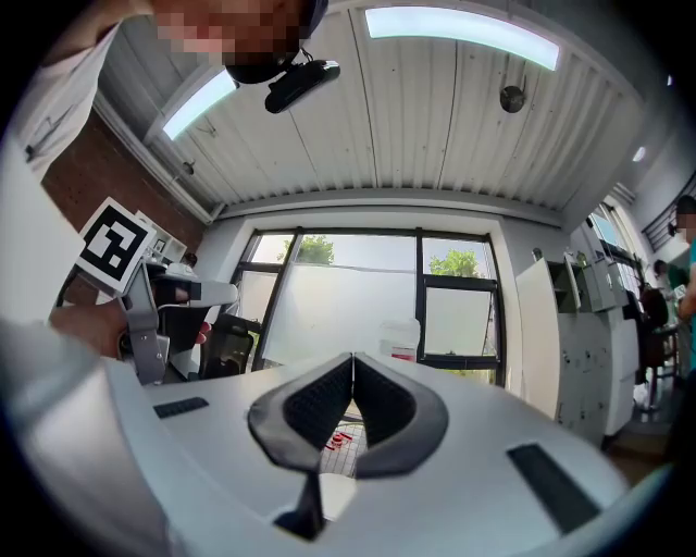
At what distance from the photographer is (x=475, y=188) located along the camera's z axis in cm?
146.5

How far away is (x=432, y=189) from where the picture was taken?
163.1 centimetres

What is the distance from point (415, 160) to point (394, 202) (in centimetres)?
50.7

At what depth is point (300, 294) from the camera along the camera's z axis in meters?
1.89

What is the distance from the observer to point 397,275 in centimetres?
176.4

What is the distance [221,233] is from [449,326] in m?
3.49

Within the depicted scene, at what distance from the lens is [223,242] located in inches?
84.26

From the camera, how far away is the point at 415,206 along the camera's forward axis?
1706mm

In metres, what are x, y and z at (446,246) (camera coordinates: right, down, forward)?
(1.130, -0.339, 1.824)

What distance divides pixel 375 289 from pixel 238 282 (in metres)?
1.98

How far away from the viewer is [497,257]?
1.47 metres

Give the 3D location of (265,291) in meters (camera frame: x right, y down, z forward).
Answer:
(-1.188, 0.228, 2.063)

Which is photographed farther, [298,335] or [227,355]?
[298,335]

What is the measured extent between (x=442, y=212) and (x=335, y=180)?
1275 millimetres

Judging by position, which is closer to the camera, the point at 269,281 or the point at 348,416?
the point at 348,416

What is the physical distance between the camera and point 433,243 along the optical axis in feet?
6.13

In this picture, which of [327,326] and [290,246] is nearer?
[327,326]
